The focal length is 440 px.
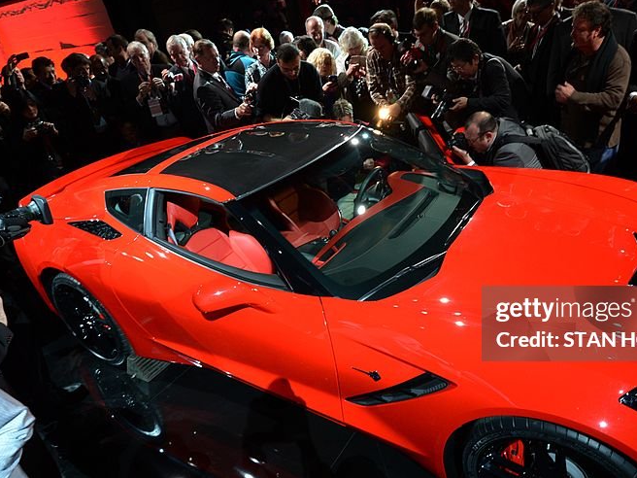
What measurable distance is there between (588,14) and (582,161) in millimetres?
1120

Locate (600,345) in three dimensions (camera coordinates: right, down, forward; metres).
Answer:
(1.07, 0.41, 1.56)

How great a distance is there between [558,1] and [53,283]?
193 inches

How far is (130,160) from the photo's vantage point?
3.82 meters

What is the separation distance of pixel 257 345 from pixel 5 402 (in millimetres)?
1000

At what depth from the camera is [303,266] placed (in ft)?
6.92

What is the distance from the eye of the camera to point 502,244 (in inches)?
79.8

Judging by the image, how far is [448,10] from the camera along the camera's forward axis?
565 cm

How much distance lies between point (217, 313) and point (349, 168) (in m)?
1.09

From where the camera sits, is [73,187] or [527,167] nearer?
[527,167]

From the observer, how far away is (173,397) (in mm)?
3067

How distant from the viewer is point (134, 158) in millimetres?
3877

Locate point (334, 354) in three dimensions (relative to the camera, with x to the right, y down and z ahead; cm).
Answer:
(8, 50, 199)

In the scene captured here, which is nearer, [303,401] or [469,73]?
[303,401]

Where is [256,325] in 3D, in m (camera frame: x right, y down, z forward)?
(-0.28, 0.41, 2.21)

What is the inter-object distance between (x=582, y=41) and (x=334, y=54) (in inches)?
157

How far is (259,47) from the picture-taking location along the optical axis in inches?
223

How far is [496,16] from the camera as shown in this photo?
15.5ft

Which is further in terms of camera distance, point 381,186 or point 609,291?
point 381,186

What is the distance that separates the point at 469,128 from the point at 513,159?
37 centimetres

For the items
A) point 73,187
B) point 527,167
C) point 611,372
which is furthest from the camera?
point 73,187

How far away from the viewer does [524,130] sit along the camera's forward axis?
10.1ft

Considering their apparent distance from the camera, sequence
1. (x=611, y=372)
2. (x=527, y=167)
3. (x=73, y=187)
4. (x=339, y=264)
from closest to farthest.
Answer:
(x=611, y=372)
(x=339, y=264)
(x=527, y=167)
(x=73, y=187)
